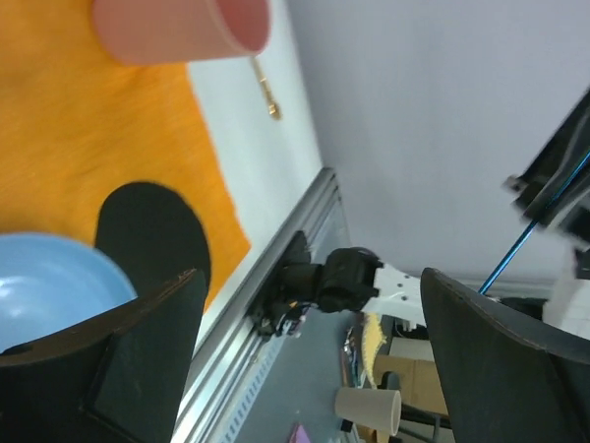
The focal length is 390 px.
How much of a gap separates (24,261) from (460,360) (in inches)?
10.80

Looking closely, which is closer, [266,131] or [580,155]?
[580,155]

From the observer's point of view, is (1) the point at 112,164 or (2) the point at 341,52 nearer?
(1) the point at 112,164

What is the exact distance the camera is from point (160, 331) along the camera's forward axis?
107 mm

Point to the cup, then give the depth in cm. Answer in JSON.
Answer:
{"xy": [176, 22], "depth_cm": 27.9}

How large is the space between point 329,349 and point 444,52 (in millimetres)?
600

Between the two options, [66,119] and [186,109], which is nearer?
[66,119]

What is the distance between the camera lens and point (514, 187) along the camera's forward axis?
0.271m

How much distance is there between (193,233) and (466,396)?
36.6cm

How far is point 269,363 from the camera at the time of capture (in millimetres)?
585

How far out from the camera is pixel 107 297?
0.314m

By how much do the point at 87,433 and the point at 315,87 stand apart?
731mm

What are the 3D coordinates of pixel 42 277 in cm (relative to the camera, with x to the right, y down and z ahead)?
(-17.8, 3.9, 27.4)

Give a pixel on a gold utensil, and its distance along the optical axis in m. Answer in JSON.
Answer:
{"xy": [265, 87], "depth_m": 0.575}

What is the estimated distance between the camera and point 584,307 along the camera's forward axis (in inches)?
17.01

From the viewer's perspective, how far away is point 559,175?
0.200 metres

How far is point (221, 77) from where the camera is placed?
47.9 cm

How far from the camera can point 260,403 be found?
559 mm

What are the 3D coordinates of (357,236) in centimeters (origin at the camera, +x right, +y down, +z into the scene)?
(15.0, 3.7, 91.7)
